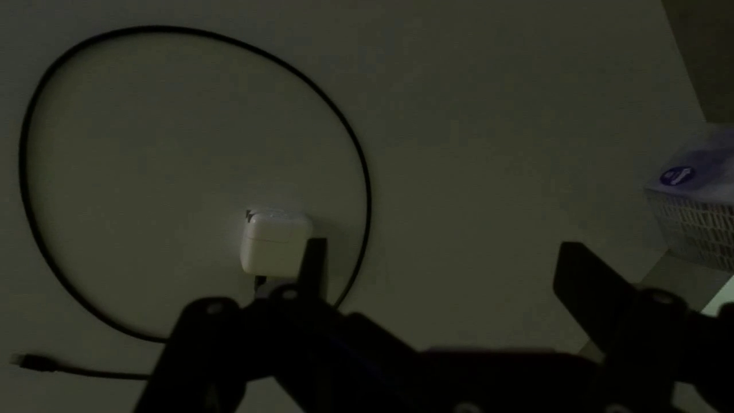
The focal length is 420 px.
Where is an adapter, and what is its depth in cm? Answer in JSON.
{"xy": [276, 244], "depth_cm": 29.2}
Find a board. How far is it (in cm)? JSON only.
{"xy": [469, 144], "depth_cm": 36.6}
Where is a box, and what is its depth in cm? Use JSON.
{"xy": [697, 201], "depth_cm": 40.4}
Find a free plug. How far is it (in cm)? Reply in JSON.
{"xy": [36, 362], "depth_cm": 27.9}
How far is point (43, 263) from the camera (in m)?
0.27
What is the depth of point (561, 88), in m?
0.39
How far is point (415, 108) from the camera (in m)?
0.34
